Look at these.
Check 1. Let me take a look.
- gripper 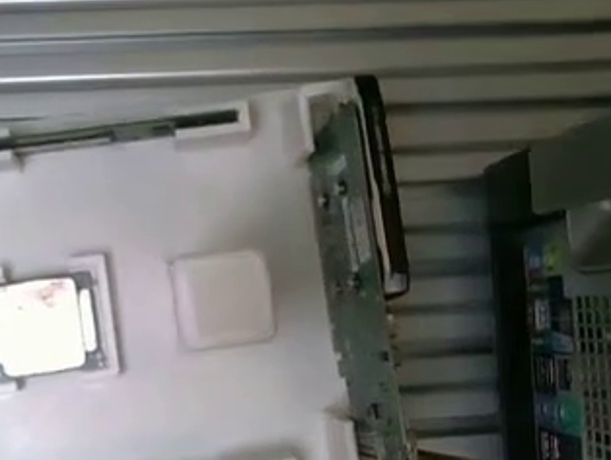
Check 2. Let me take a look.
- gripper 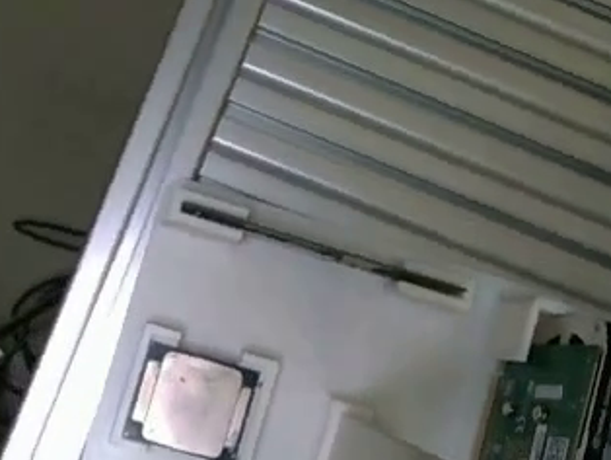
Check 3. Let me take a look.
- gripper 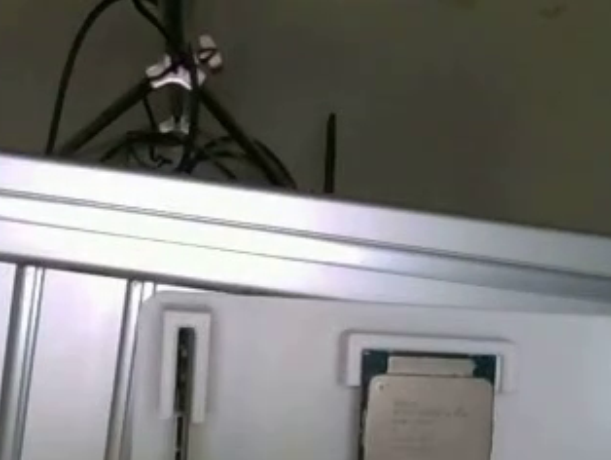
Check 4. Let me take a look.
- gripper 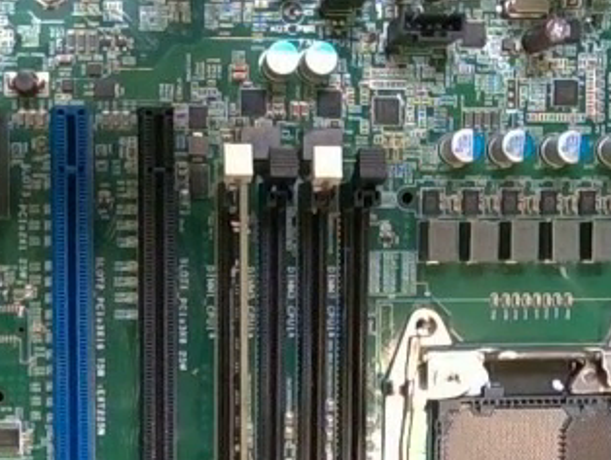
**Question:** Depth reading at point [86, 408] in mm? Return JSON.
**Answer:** {"estimate_mm": 179}

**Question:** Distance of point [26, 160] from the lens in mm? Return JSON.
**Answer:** {"estimate_mm": 183}

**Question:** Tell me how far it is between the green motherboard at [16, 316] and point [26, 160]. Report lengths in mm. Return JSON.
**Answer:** {"estimate_mm": 39}

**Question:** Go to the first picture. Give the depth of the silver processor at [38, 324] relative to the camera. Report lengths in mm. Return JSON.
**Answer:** {"estimate_mm": 332}

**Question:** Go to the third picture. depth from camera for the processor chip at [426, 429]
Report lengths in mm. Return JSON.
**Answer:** {"estimate_mm": 255}

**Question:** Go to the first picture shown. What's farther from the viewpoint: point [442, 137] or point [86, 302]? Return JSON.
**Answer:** {"estimate": "point [442, 137]"}

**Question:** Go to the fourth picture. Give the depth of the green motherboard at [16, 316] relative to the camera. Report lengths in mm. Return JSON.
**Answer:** {"estimate_mm": 182}

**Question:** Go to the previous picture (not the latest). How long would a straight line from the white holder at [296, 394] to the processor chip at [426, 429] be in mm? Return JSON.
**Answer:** {"estimate_mm": 44}

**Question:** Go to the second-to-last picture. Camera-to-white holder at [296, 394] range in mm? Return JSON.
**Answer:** {"estimate_mm": 262}

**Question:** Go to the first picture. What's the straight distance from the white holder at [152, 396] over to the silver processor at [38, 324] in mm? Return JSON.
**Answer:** {"estimate_mm": 64}

